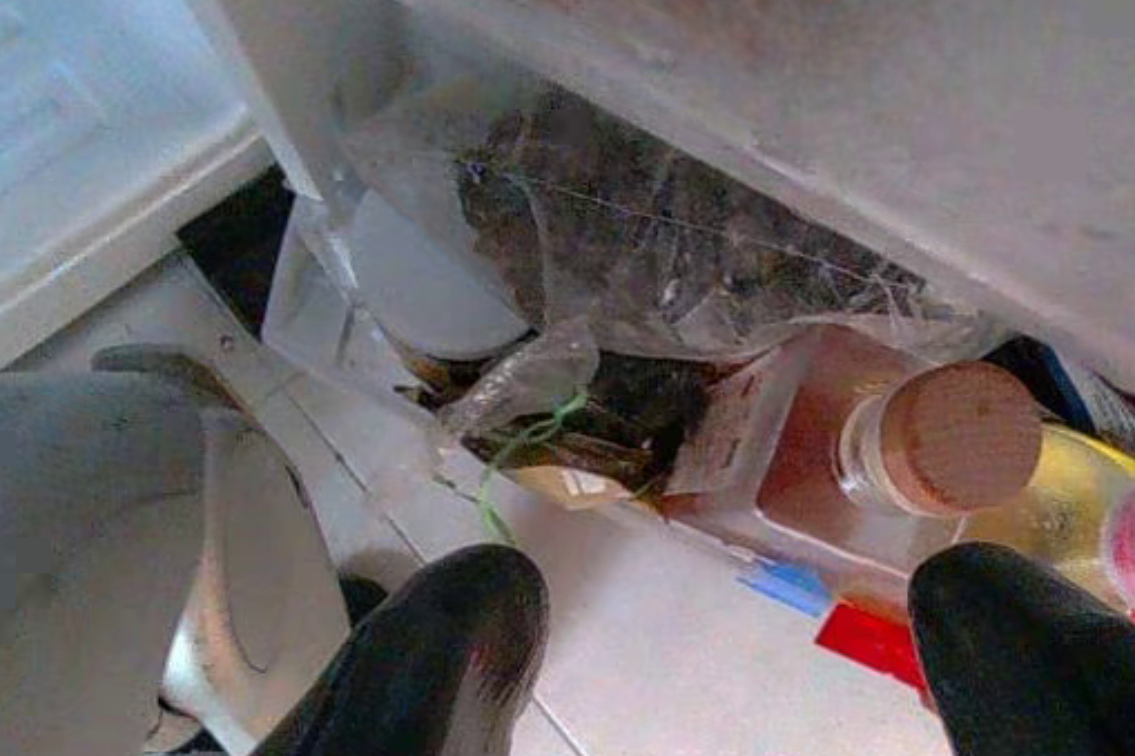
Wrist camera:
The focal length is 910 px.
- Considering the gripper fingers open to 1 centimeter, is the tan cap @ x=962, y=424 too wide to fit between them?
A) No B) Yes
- B)
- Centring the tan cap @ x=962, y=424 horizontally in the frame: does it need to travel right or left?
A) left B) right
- A)
